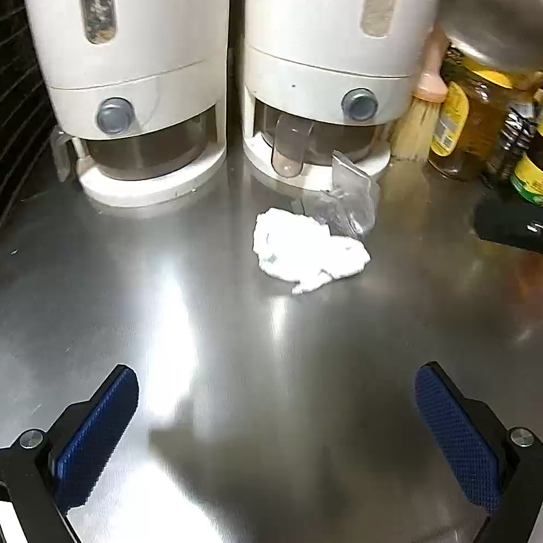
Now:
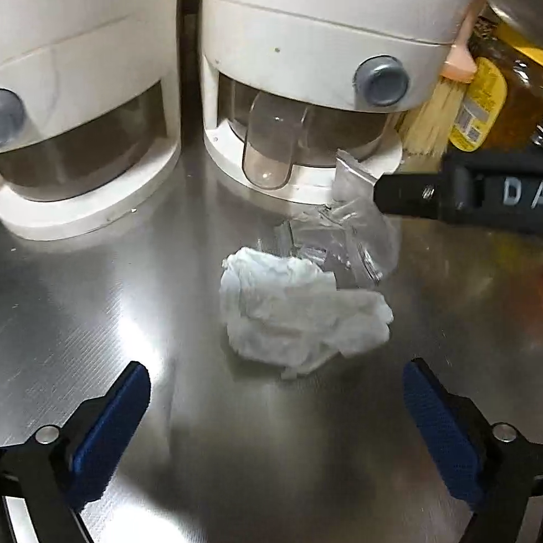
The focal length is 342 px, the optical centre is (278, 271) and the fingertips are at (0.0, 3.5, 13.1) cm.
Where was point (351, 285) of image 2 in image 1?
[341, 234]
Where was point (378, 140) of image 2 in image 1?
[369, 147]
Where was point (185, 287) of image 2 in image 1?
[221, 261]
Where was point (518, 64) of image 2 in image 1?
[479, 85]
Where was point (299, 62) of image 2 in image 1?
[307, 93]
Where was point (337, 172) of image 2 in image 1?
[334, 165]
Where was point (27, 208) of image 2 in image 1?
[111, 183]
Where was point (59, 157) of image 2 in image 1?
[139, 151]
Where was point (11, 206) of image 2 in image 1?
[98, 182]
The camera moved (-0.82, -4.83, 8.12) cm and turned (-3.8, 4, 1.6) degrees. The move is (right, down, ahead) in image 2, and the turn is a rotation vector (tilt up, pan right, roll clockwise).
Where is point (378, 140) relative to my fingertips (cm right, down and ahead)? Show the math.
In image 1: (369, 147)
Lens distortion: large, but it mostly cancels out here
With the camera's turn undone = (369, 147) rotated by (3.8, -4, -1.6) degrees = (342, 121)
Parallax in x = 342 - 378 = -36 px
Pixels from centre = 342 - 278 = 64 px
Depth = (focal length · move right - pixels from centre · move ahead) / parallax = (342 · (-0.82) - 64 · 8.12) / (-36) = (-280.44 - 519.68) / (-36) = -800.12 / (-36) = 22.2 cm
Right of the camera ≈ 7.1 cm
Down from the camera ≈ -9.2 cm
Offset = (right, down, depth) - fingertips = (7.1, -9.2, 22.2) - (0.0, 3.5, 13.1) = (7.1, -12.7, 9.1) cm
Would closing now pinch that exact spot? no
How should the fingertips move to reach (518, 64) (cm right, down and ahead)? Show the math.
In image 1: (479, 85)
Lens distortion: too large to triangulate
Depth by eye ≈ 17.0 cm
Right of the camera ≈ 17.7 cm
Down from the camera ≈ -15.2 cm
Offset = (right, down, depth) - fingertips = (17.7, -15.2, 17.0) - (0.0, 3.5, 13.1) = (17.7, -18.7, 3.9) cm
Would closing now pinch that exact spot? no
